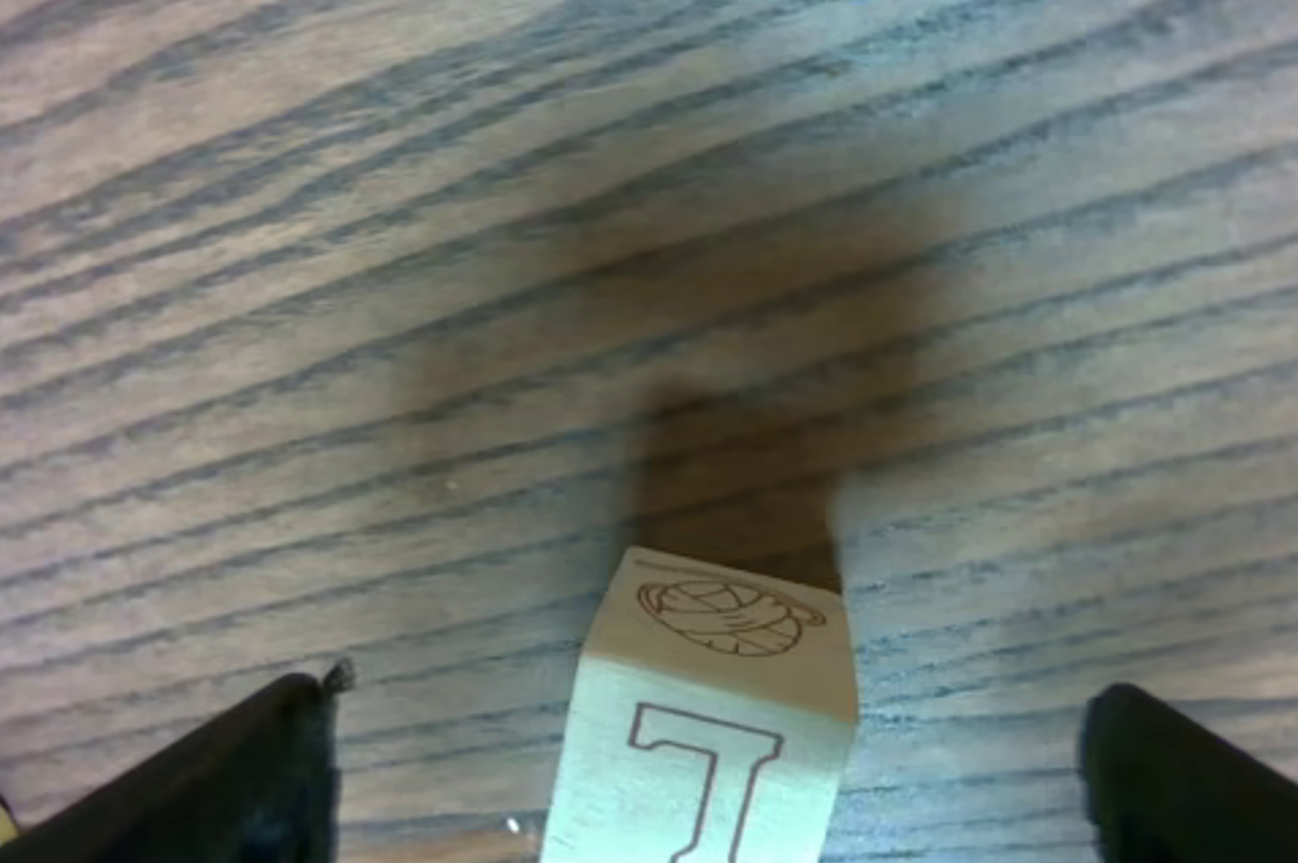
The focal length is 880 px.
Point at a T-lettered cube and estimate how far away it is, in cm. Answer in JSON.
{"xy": [718, 701], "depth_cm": 9.0}
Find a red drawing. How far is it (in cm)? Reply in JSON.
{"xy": [742, 747], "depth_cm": 9.0}
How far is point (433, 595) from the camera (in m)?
0.125
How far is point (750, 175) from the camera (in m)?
0.109
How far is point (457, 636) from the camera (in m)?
0.126
